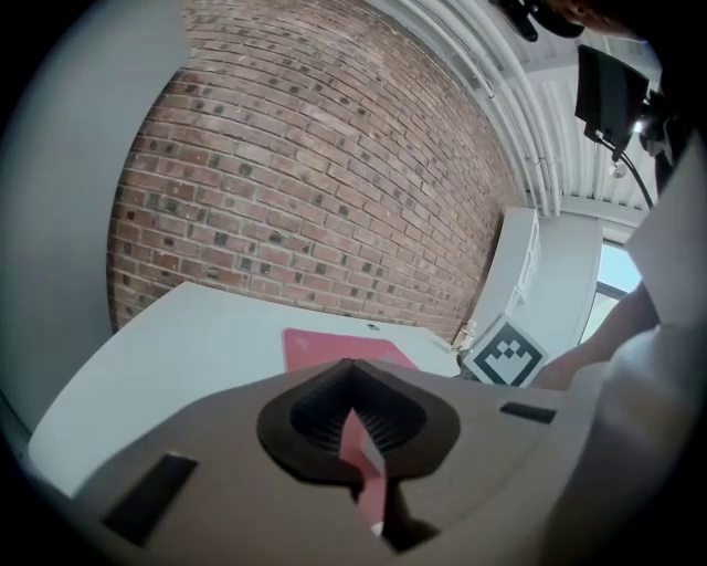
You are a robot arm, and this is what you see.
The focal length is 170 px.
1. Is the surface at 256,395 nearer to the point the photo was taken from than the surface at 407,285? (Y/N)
Y
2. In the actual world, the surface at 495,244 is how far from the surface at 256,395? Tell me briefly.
~73.2 inches
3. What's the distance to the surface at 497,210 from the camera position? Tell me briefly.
Somewhere near 44.6 inches.
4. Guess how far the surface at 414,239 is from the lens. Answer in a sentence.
The depth is 30.9 inches.
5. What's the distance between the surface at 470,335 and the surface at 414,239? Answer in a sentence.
It comes to 20.8 inches.
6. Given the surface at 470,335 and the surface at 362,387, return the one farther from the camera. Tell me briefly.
the surface at 470,335
